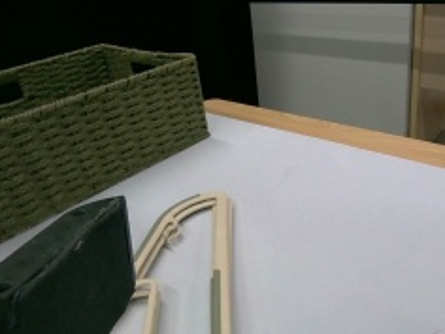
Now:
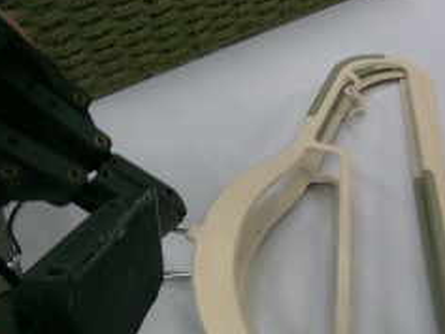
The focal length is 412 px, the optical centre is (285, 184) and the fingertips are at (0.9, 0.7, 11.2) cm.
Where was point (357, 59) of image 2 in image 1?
[178, 204]
